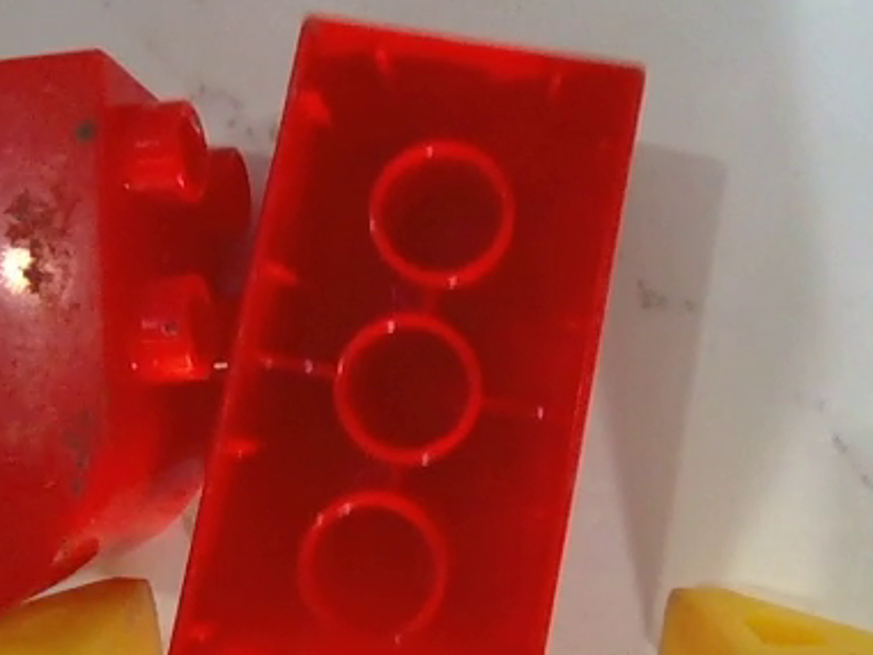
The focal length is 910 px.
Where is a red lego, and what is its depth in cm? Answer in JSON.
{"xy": [368, 596], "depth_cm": 7.8}
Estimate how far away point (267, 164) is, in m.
0.105
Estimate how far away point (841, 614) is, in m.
0.094
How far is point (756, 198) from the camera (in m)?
0.100
